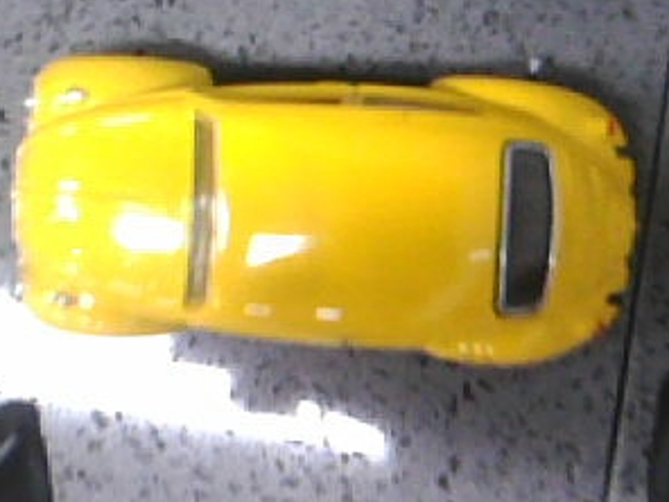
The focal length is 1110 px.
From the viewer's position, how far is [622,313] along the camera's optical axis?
0.196m

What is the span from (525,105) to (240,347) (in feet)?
0.223

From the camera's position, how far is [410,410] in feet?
0.654

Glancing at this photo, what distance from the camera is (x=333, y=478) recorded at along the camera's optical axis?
201mm

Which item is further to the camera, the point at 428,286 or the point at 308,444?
the point at 308,444

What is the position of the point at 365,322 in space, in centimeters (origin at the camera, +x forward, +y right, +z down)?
(16.4, 0.4, 1.0)

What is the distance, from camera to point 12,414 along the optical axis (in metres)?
0.110

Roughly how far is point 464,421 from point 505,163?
55 mm

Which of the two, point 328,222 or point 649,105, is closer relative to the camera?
point 328,222

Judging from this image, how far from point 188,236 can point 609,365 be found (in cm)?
7.8

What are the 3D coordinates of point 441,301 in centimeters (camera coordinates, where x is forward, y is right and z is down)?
(16.3, 1.6, 0.7)

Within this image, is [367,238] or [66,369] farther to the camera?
[66,369]

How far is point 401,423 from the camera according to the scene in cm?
20.0

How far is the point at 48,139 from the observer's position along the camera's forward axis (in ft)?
0.578

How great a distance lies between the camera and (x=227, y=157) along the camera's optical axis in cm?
16.6

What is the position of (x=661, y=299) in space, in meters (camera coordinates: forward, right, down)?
(0.195, 0.057, 0.008)

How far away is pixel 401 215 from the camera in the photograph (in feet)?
0.529

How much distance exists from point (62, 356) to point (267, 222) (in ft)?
0.197

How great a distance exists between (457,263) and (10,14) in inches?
3.76

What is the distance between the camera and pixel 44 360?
0.204 meters

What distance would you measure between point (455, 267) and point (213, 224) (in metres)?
0.037
